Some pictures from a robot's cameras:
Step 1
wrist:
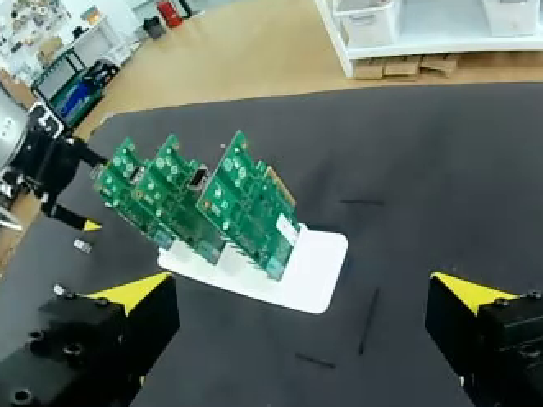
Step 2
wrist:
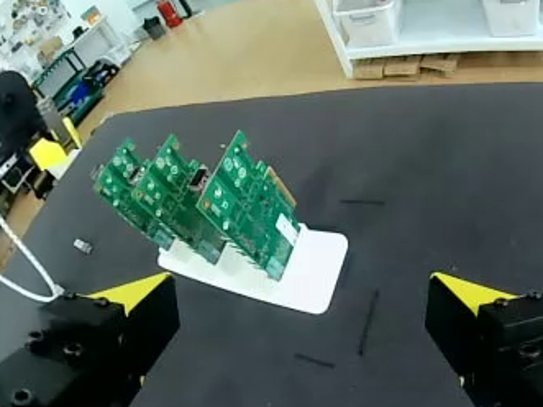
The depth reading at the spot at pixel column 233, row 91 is 85 inches.
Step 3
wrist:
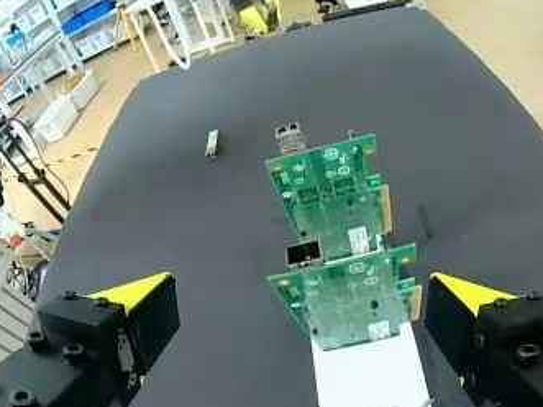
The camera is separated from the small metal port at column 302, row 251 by 6 inches.
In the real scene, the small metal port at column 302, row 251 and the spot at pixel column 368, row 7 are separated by 93 inches, point to point.
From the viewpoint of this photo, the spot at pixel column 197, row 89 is 24 inches away.
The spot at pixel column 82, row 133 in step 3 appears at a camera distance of 99 inches.
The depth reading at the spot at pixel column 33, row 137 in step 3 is 104 inches.
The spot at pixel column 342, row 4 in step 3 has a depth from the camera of 93 inches.
